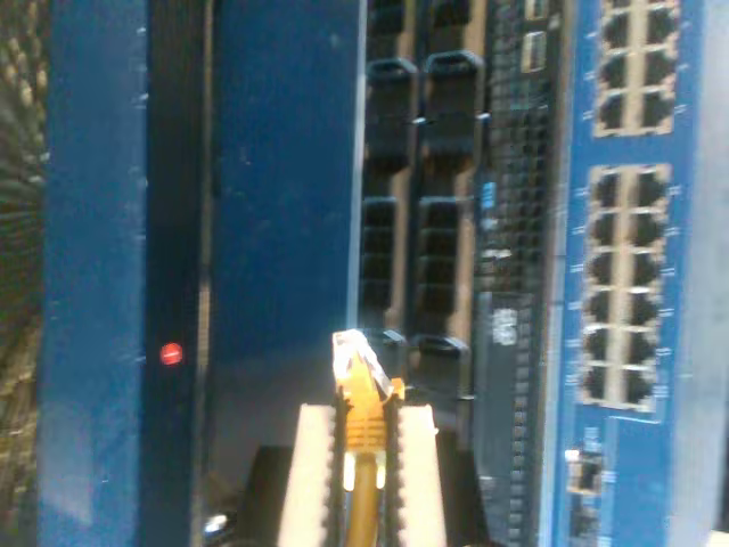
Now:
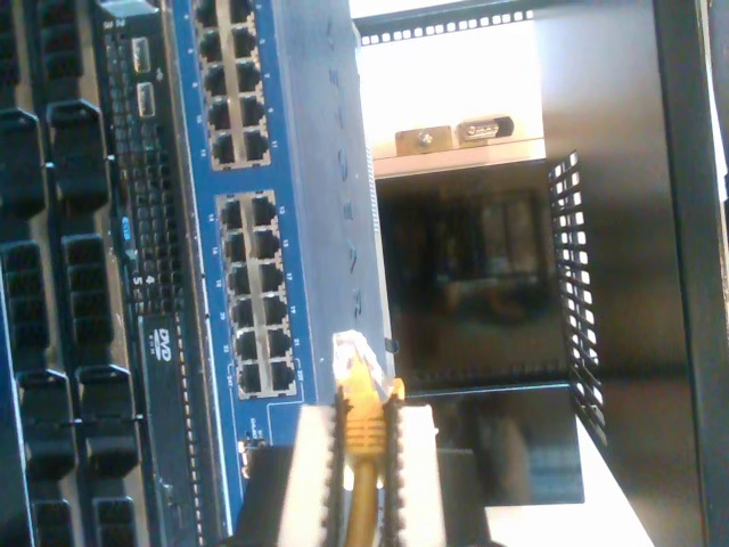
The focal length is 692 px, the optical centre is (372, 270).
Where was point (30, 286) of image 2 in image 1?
[382, 244]
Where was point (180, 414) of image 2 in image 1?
[510, 405]
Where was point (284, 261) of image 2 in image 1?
[668, 252]
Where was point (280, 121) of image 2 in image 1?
[694, 80]
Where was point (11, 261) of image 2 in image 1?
[369, 217]
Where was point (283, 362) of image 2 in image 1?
[638, 372]
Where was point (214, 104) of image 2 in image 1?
[611, 58]
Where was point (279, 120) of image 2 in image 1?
[693, 79]
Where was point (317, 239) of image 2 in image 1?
[707, 233]
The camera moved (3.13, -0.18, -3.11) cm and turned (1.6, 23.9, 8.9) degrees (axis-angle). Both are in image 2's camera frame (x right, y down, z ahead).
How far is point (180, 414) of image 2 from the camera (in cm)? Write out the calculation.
Match in image 1: (510, 405)
Lens distortion: small
Corrected for the turn = (510, 405) rotated by (-1.6, -23.9, -8.9) degrees = (239, 425)
Shift in x = 239 - 180 = 59 px
Pixels from centre = 239 - 372 = -133 px
Depth = (focal length * move right - pixels from centre * move ahead) / shift = (692 * 3.13 - (-133) * (-3.11)) / 59 = (2165.96 - 413.63) / 59 = 1752.33 / 59 = 29.7 cm
